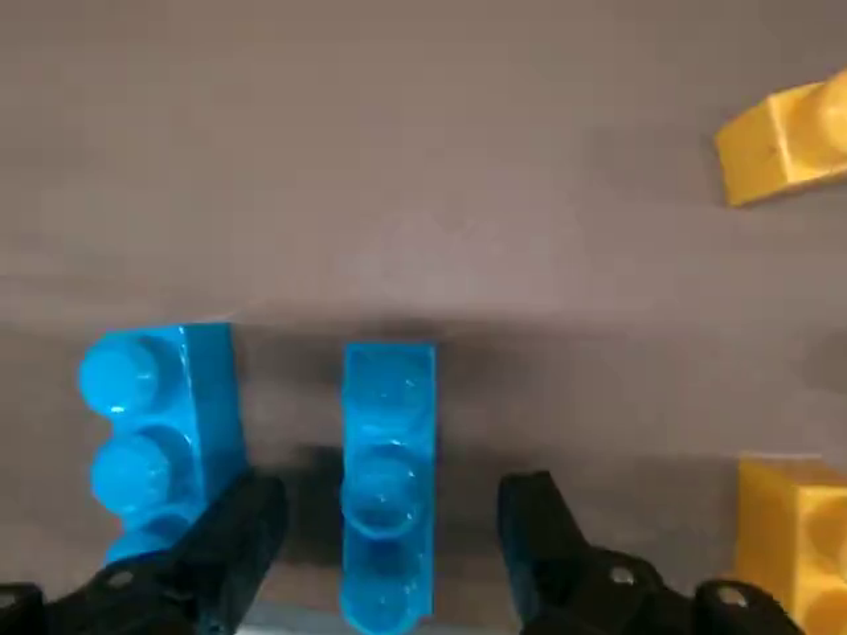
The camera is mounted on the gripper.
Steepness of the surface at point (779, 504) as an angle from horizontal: 88°
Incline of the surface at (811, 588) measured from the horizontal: 18°
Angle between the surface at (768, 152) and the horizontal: 88°
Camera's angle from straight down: 2°
